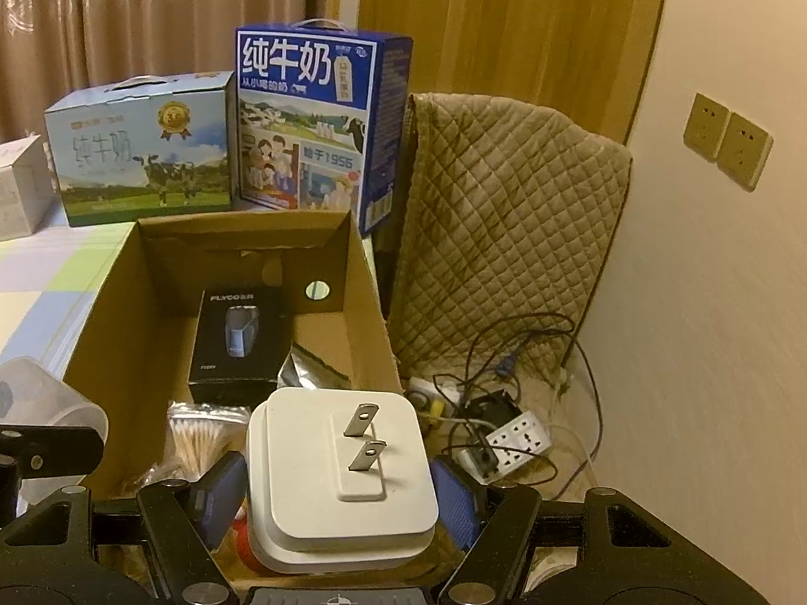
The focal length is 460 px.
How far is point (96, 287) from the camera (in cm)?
52.0
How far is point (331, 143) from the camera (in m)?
0.538
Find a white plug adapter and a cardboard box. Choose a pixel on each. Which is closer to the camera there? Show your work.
White plug adapter: pixel (317, 513), depth ≈ 11.6 cm
Cardboard box: pixel (142, 146), depth ≈ 54.3 cm
Compare the depths: 11.6 < 54.3
Answer: white plug adapter
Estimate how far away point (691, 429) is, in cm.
51.7
